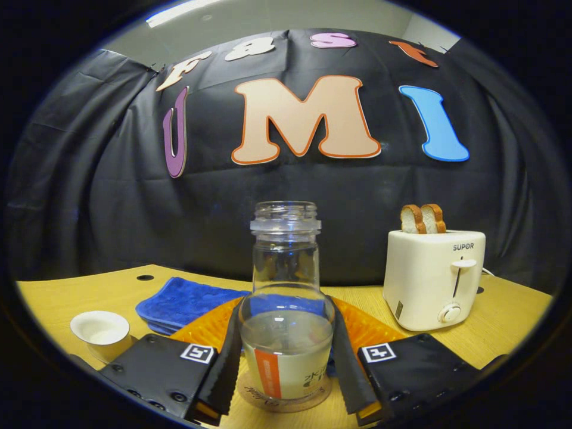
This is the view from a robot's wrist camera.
What depth does the camera see the white toaster near [434, 280] at? Answer in centimeters. Answer in JSON.
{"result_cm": 17.9}

how far is it the spot at pixel [373, 328] to the white toaster near [434, 280]
Answer in centimeters. Answer in JSON.
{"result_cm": 17.3}

Could you estimate how much farther the spot at pixel [200, 169] is from the camera than the spot at pixel [441, 162]? Answer in centimeters. Answer in JSON.
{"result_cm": 15.8}

what is distance of the spot at pixel [217, 356] to the camera
Answer in centimeters. Answer in JSON.
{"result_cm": 5.9}

Which one is farther, camera-wise: the spot at pixel [426, 219] or the spot at pixel [373, 328]? Answer in JSON.
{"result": "spot at pixel [426, 219]"}

Please tell me the depth of the spot at pixel [179, 189] as seen from the camera. Answer in centimeters. Answer in JSON.
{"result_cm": 53.3}

